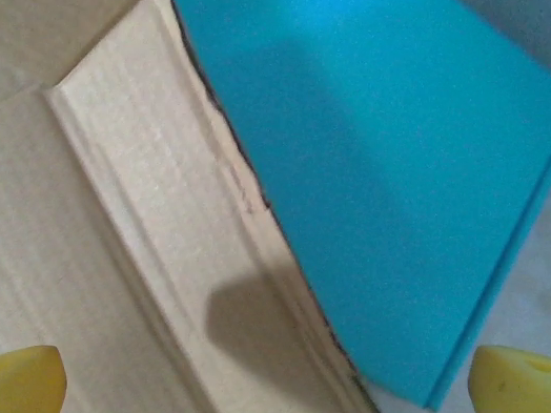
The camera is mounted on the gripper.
From where the camera stands, is the surface at (485,373) or the blue sheet at (381,166) closer?
A. the blue sheet at (381,166) B. the surface at (485,373)
B
Let me check the distance from the blue sheet at (381,166) to the surface at (485,373).
A. 3.4 cm B. 6.9 cm C. 4.9 cm
B
What distance is the surface at (285,193) from the camera at?
A. 12.9 cm B. 1.7 cm C. 6.6 cm D. 3.4 cm
A
Give me the range from the camera to the surface at (420,93).
A. 54.3 cm B. 27.7 cm C. 7.2 cm D. 14.1 cm
D
At what distance from the camera does the surface at (398,366) appear?
A. 13.2 cm B. 4.3 cm C. 2.4 cm D. 7.5 cm
A
Estimate depth: the surface at (382,309).
A. 46.8 cm B. 24.9 cm C. 88.1 cm D. 13.2 cm
D
Camera-to-surface at (414,163) range?
A. 13.9 cm B. 9.0 cm
A
